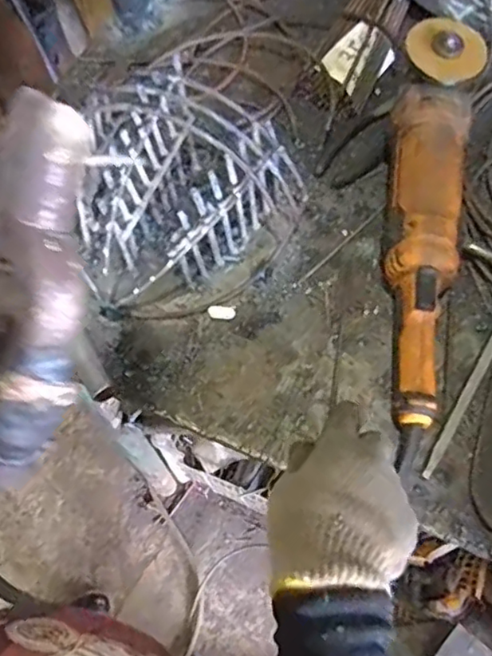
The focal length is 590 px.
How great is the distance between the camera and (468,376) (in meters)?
0.481

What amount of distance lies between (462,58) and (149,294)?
1.177ft

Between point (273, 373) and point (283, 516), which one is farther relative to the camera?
point (273, 373)

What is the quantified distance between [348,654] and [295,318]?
0.956ft

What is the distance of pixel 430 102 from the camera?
54.2 cm

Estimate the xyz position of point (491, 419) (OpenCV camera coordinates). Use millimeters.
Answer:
(197, 73, 458)

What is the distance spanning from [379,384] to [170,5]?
1.816ft

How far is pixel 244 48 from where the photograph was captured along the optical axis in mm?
703

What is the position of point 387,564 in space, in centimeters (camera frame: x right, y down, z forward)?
(8.8, 14.8, 35.3)

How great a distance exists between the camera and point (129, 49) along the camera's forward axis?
73.0cm

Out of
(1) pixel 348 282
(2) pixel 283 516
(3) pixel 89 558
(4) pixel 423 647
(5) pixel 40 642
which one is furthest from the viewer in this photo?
(3) pixel 89 558

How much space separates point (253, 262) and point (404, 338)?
16.9 centimetres

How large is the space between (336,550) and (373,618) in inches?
1.71

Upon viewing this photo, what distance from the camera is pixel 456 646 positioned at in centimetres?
105.0

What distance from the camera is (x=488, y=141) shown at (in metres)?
0.611

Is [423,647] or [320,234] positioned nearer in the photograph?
[320,234]

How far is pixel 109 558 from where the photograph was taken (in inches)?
50.43

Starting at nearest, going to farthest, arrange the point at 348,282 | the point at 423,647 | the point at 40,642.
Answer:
the point at 40,642, the point at 348,282, the point at 423,647

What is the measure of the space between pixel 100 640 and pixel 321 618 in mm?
137

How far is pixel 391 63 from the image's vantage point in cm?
67.1

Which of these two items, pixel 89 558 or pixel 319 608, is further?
pixel 89 558

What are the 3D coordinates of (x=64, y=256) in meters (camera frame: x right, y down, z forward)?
(-0.078, -0.030, 0.260)

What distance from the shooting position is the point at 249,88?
26.86 inches
